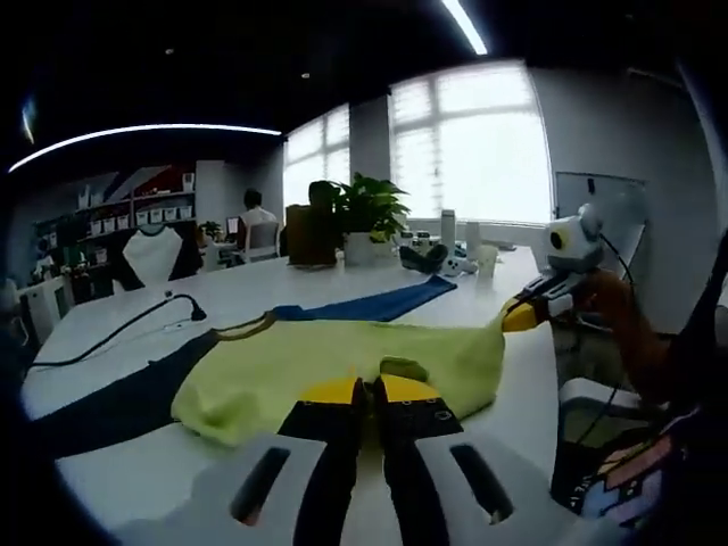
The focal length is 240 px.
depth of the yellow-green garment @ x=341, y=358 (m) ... 0.3
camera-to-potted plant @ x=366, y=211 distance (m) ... 0.9
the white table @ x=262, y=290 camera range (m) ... 0.6
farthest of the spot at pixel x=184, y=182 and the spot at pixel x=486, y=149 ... spot at pixel x=184, y=182
